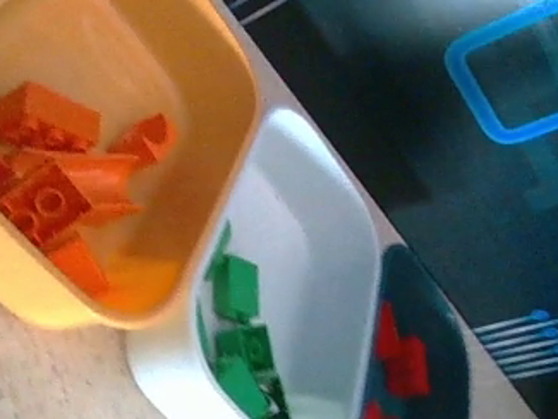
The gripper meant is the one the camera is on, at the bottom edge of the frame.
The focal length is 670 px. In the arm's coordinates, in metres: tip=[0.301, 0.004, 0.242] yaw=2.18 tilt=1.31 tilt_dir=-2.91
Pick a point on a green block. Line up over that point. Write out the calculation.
Green block: at (234, 277)
Spot straight below the gripper: left of the image
Error right in the image ≈ 0.234 m
Error up in the image ≈ 0.182 m
Image right, in the arm's axes = (cos(yaw), sin(yaw)) = (cos(2.18), sin(2.18)) = (-0.572, 0.820)
Image up, in the arm's axes = (-sin(yaw), cos(yaw)) = (-0.820, -0.572)
Move = error right · image right + error up · image up = 0.234 · (-0.572, 0.820) + 0.182 · (-0.820, -0.572) = (-0.283, 0.088) m
Target = tip + move = (0.301, 0.004) + (-0.283, 0.088) = (0.018, 0.092) m
Length of the move = √((-0.283)² + 0.088²) = 0.296 m
Lined up already (within 0.02 m)? 0.296 ≥ 0.02, so no
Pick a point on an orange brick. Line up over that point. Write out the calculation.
Orange brick: at (28, 117)
Spot straight below the gripper: left of the image
Error right in the image ≈ 0.052 m
Error up in the image ≈ 0.190 m
Image right, in the arm's axes = (cos(yaw), sin(yaw)) = (cos(2.18), sin(2.18)) = (-0.572, 0.820)
Image up, in the arm's axes = (-sin(yaw), cos(yaw)) = (-0.820, -0.572)
Move = error right · image right + error up · image up = 0.052 · (-0.572, 0.820) + 0.190 · (-0.820, -0.572) = (-0.186, -0.066) m
Target = tip + move = (0.301, 0.004) + (-0.186, -0.066) = (0.115, -0.062) m
Length of the move = √((-0.186)² + (-0.066)²) = 0.197 m
Lined up already (within 0.02 m)? 0.197 ≥ 0.02, so no
